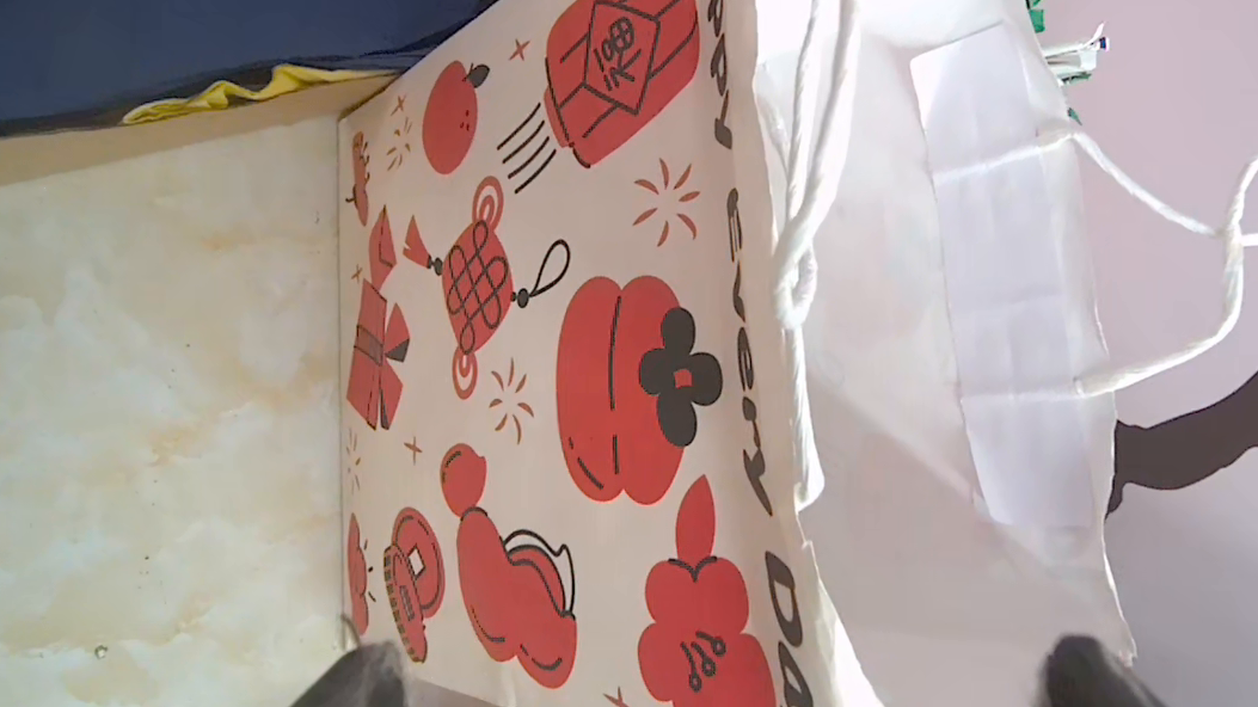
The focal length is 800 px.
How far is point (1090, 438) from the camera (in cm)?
25.4
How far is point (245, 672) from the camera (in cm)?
29.4
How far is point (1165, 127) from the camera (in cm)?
73.2
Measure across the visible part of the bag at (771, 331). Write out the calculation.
Physical span ≈ 31.4 cm
Opposite edges: (346, 119), (1106, 498)
Apparent span = √((1106 - 346)² + (498 - 119)²) = 849 px
